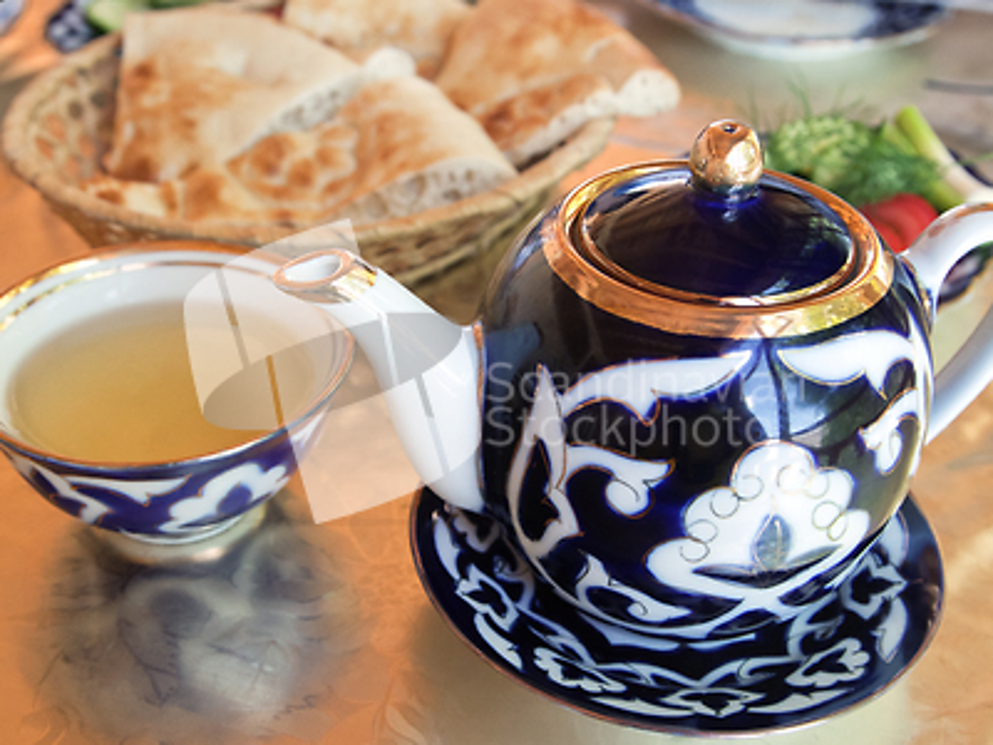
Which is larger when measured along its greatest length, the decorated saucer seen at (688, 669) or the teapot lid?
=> decorated saucer
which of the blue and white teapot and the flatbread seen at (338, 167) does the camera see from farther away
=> flatbread
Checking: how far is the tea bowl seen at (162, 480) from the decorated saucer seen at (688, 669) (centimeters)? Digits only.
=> 16.0
